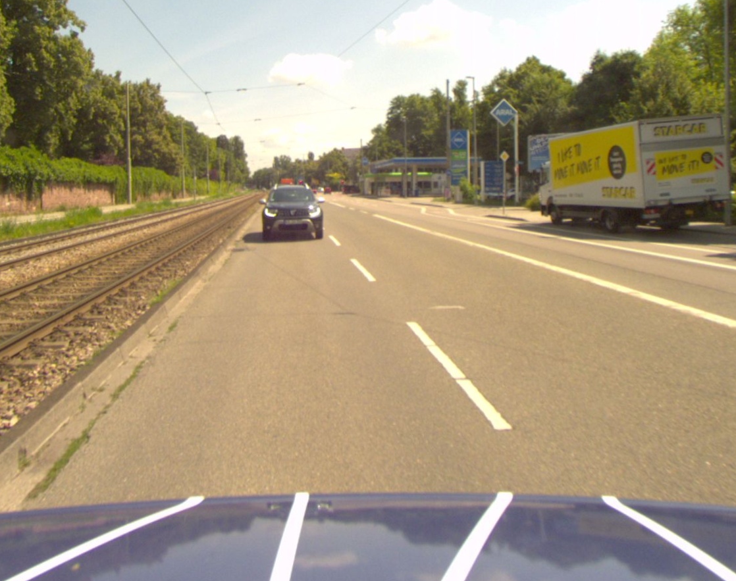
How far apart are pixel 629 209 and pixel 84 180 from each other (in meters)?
33.0

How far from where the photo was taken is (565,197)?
2302 centimetres

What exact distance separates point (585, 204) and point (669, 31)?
38836 millimetres

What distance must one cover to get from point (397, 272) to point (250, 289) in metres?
3.11

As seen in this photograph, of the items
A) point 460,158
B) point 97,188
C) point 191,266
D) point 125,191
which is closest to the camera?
point 191,266

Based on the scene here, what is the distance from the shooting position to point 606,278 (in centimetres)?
1084

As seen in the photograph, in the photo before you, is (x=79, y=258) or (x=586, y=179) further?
(x=586, y=179)

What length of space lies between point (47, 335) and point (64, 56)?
124 feet

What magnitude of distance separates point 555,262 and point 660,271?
1.91 m

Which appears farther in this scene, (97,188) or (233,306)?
(97,188)

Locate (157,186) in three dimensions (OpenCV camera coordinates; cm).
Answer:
(-2284, -1115, 6142)

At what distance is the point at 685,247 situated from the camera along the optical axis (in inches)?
675

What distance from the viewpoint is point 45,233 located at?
62.2 feet

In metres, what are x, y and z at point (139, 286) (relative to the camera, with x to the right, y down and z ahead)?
(-4.00, -0.07, 10.08)

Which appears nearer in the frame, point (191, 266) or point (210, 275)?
point (210, 275)

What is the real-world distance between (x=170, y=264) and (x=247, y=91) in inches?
552

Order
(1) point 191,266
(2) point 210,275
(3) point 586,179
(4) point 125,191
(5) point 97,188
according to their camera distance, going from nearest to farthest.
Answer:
(2) point 210,275
(1) point 191,266
(3) point 586,179
(5) point 97,188
(4) point 125,191

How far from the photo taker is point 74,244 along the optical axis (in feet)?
59.5

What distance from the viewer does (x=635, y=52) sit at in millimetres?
44419

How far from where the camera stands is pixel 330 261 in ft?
44.8

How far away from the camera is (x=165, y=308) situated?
790 centimetres

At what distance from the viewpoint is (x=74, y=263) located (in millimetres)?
13233

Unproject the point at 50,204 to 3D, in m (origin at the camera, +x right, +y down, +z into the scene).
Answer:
(-18.53, -4.93, 32.57)
